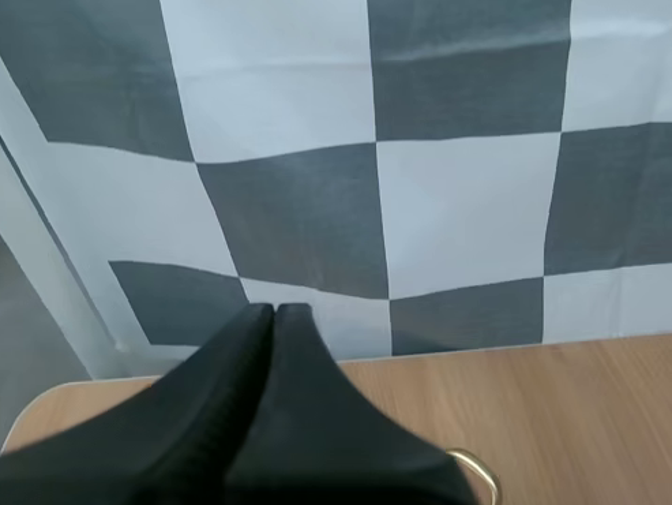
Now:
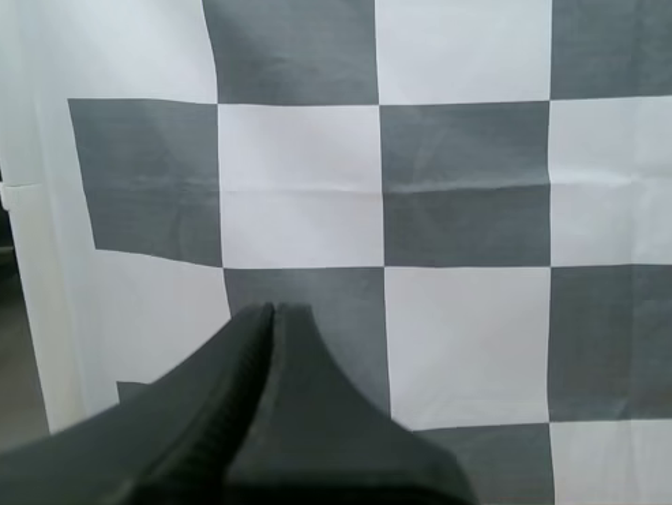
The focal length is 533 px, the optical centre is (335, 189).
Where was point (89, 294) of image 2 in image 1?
[54, 189]
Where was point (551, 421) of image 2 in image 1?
[545, 274]
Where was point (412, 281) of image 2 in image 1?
[407, 155]
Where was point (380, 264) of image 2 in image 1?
[372, 139]
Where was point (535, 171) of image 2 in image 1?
[553, 25]
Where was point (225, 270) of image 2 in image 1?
[198, 165]
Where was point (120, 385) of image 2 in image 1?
[114, 266]
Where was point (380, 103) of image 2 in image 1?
out of view
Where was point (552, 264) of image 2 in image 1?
[564, 128]
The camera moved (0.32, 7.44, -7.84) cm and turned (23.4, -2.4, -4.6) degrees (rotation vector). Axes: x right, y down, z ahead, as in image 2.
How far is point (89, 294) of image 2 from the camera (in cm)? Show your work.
Match in image 1: (54, 189)
Lens distortion: small
Corrected for the turn = (54, 189) rotated by (-23.4, 2.4, 4.6) degrees = (53, 393)
Parallax in y = 393 - 294 = 99 px
Pixels from centre = 393 - 189 = 204 px
Depth = (focal length * move down - pixels from centre * move ahead) / parallax = (533 * 7.44 - 204 * (-7.84)) / 99 = (3965.52 - (-1599.36)) / 99 = 5564.88 / 99 = 56.2 cm
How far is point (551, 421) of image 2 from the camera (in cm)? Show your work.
Match in image 1: (545, 274)
Lens distortion: small
Corrected for the turn = (545, 274) rotated by (-23.4, 2.4, 4.6) degrees = (593, 555)
Parallax in y = 555 - 421 = 134 px
Pixels from centre = 555 - 189 = 366 px
Depth = (focal length * move down - pixels from centre * move ahead) / parallax = (533 * 7.44 - 366 * (-7.84)) / 134 = (3965.52 - (-2869.44)) / 134 = 6834.96 / 134 = 51.0 cm
